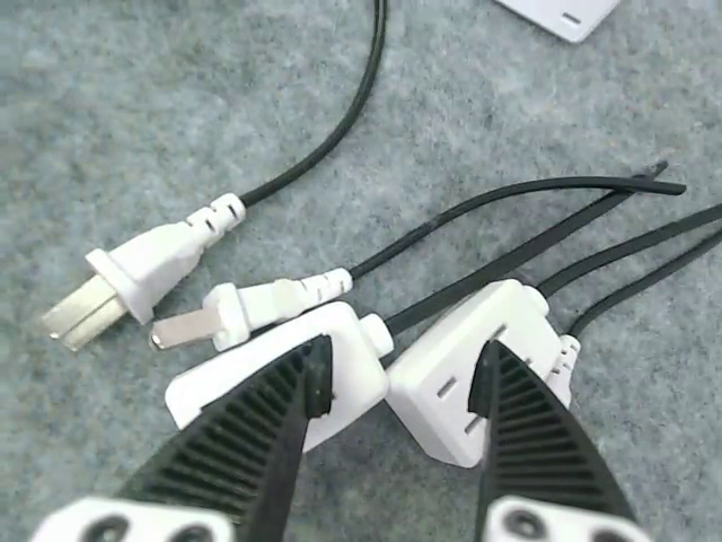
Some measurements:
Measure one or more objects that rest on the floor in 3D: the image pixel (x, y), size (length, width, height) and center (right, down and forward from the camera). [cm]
- white power plug: [133, 277], [5.1, 1.7, 2.3], [-5.0, -0.2, 12.5] cm
- white power plug: [229, 315], [5.1, 1.4, 2.1], [-2.6, 0.8, 13.1] cm

